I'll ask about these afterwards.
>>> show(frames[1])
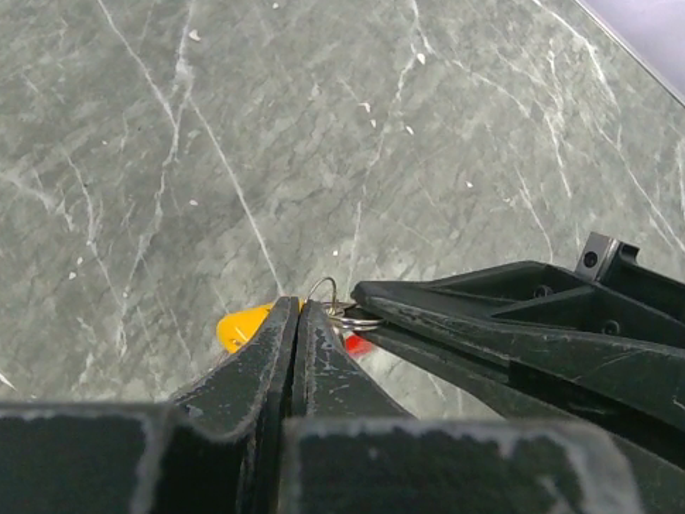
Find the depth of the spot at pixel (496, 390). around 155 mm
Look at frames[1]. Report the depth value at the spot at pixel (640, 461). around 144 mm
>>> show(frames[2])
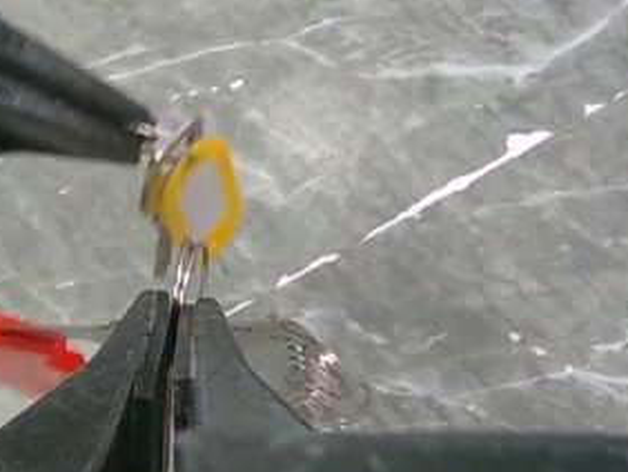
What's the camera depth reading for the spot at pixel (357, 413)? around 361 mm
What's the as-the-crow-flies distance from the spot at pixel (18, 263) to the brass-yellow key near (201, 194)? around 220 mm
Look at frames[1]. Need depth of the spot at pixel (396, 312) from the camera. around 163 mm
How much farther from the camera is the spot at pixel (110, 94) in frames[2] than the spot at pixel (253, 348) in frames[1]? 76 mm
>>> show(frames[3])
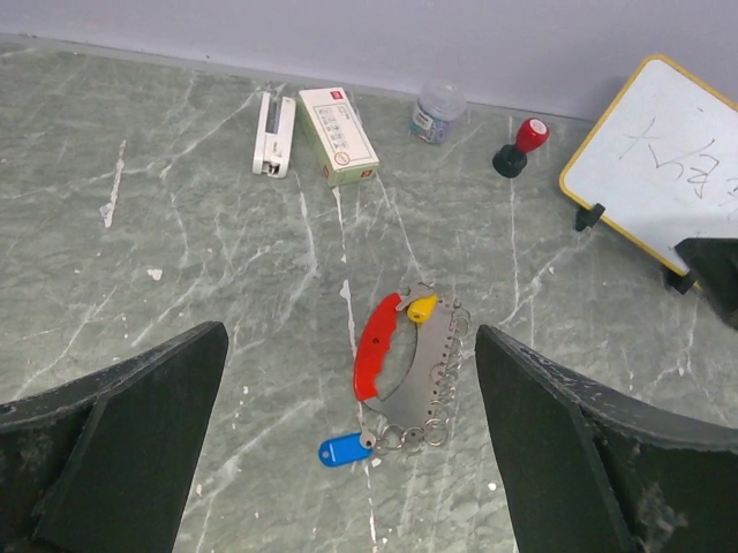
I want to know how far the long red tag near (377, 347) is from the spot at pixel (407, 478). around 119 mm
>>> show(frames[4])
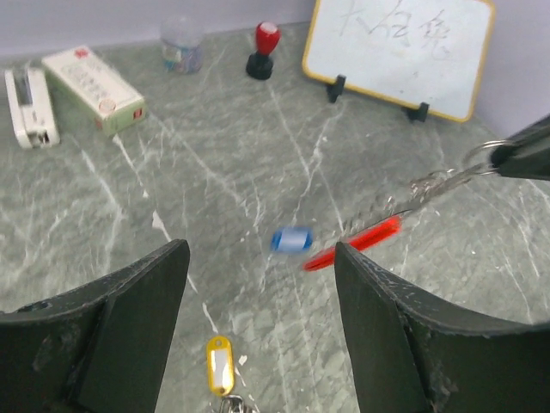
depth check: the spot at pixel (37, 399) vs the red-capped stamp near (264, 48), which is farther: the red-capped stamp near (264, 48)
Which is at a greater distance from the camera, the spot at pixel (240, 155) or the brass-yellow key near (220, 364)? the spot at pixel (240, 155)
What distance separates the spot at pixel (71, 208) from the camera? around 340 mm
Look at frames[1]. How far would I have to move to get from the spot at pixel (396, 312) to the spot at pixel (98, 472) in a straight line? around 133 mm
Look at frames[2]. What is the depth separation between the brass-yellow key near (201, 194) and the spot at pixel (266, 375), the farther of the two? around 168 mm
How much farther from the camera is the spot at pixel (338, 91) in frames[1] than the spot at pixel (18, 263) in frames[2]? 63 mm
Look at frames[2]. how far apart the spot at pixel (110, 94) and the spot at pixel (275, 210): around 219 mm
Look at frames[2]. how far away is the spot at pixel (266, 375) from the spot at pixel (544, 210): around 141 mm
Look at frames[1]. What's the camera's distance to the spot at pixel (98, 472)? around 33 mm
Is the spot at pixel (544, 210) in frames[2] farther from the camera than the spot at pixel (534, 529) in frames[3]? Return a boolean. true
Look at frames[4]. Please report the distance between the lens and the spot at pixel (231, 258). around 355 mm
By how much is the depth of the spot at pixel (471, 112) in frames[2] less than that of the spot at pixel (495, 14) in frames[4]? 178 mm
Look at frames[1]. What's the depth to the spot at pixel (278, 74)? around 439 mm
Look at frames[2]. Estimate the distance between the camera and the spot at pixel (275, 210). around 398 mm
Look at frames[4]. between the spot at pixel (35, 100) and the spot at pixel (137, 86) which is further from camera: the spot at pixel (137, 86)
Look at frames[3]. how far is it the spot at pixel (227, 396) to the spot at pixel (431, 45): around 490 mm
